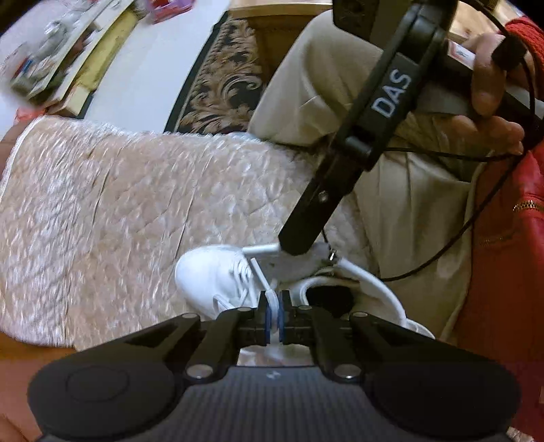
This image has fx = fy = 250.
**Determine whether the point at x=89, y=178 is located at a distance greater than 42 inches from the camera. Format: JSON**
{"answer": false}

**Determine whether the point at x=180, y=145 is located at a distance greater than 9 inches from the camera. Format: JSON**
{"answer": true}

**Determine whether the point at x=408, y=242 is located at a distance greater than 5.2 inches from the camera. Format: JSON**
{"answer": true}

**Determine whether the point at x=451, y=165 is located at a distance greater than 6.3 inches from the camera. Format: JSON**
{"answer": true}

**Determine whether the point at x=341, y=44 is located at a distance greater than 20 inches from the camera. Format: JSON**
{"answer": false}

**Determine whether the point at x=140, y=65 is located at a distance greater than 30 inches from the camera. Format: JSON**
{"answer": true}

